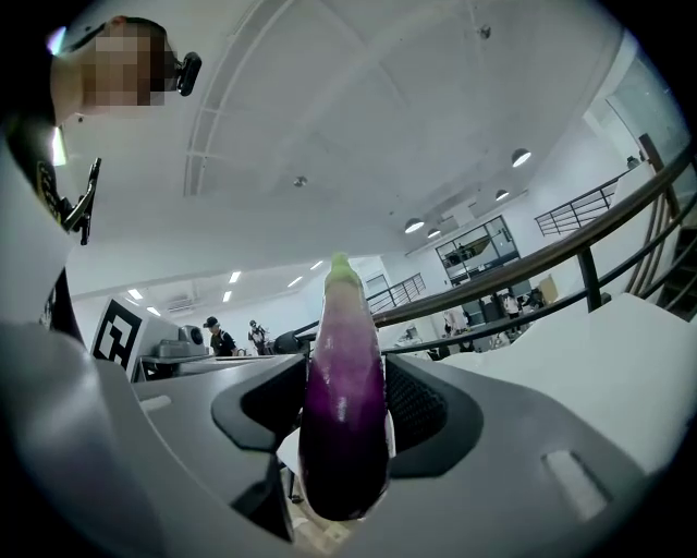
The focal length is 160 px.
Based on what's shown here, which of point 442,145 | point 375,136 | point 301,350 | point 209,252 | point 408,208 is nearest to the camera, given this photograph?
point 301,350

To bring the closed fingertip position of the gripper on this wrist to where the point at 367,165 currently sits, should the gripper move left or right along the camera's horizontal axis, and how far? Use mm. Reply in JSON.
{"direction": "right", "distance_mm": 433}

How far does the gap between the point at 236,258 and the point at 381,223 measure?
4728 millimetres

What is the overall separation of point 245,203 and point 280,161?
37.55 inches

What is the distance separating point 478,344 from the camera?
14.077 feet

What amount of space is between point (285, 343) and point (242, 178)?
2723mm

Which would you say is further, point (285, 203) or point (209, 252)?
point (285, 203)

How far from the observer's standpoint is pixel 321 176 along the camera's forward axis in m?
3.01

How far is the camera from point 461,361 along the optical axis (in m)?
0.52

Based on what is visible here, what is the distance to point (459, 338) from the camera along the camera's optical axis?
26.08 inches

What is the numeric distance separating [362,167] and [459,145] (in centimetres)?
270.5

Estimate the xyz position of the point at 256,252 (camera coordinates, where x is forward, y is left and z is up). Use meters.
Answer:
(2.644, 1.592, 0.418)

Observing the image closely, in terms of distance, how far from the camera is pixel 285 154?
2246 millimetres

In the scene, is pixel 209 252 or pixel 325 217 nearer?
pixel 209 252

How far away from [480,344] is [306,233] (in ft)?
20.10

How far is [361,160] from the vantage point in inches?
117.57

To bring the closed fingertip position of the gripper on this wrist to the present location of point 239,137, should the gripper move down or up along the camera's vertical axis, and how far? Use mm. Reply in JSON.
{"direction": "up", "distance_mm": 1984}

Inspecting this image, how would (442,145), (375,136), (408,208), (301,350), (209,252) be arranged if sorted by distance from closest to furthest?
1. (301,350)
2. (209,252)
3. (375,136)
4. (442,145)
5. (408,208)

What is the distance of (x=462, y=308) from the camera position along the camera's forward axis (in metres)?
6.89

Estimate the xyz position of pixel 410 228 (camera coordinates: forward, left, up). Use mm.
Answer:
(3966, -1589, 1224)

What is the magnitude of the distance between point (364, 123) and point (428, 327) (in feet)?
26.77

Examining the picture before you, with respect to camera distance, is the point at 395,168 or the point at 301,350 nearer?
the point at 301,350

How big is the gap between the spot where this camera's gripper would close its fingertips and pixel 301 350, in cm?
136.5

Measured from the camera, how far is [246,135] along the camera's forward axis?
166.3 cm

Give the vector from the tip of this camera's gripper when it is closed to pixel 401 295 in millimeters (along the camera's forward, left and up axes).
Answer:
(5789, -1986, -674)

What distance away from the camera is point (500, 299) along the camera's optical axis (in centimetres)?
562.4

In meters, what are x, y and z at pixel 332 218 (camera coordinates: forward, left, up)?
(3.976, 0.377, 1.444)
